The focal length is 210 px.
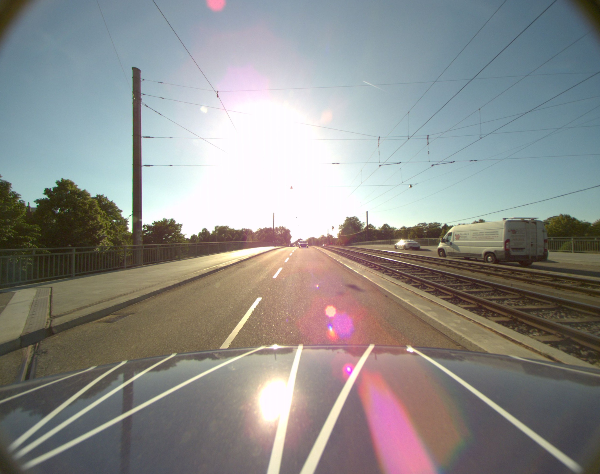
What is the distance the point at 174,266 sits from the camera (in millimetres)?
12500

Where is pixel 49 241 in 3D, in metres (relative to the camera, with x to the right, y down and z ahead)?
(-32.64, 0.30, 27.36)

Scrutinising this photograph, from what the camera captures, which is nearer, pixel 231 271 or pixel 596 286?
pixel 596 286

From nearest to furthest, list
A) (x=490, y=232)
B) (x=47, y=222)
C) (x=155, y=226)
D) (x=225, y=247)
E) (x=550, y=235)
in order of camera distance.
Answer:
(x=550, y=235), (x=490, y=232), (x=225, y=247), (x=47, y=222), (x=155, y=226)

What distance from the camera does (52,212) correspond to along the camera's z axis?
1143 inches

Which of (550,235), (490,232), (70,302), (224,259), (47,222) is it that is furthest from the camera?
(47,222)

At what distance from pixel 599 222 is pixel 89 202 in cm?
11854

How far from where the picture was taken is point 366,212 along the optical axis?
69.2m

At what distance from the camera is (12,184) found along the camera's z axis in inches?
877

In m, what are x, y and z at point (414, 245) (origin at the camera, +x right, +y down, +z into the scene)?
(15.16, 0.86, 28.09)

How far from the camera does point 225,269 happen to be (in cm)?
1200

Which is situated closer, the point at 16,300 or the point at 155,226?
the point at 16,300

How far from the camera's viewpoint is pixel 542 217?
9.83m

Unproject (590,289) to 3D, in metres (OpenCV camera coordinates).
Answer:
(8.11, 1.39, 5.91)

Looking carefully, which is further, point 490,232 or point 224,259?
point 224,259

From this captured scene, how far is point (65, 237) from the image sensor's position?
29.3 metres

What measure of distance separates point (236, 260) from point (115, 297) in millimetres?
10049

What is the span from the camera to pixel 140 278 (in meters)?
8.68

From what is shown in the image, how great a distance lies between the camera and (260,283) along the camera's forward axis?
825 centimetres

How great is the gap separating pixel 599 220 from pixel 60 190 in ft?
395

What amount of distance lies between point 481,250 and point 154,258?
19434mm

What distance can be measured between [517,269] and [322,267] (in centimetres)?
864

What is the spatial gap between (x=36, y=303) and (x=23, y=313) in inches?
35.2
